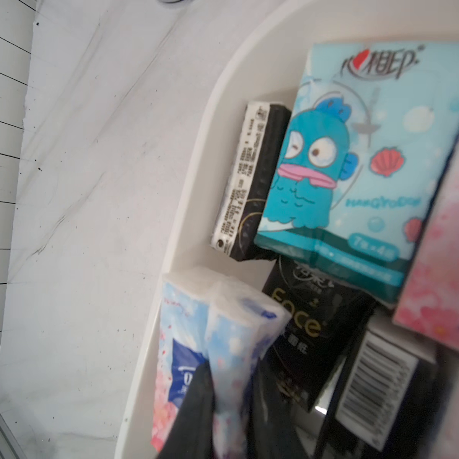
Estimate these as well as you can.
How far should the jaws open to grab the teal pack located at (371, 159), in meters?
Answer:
0.050 meters wide.
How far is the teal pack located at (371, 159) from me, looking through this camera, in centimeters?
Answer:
It's 8.0 centimeters away.
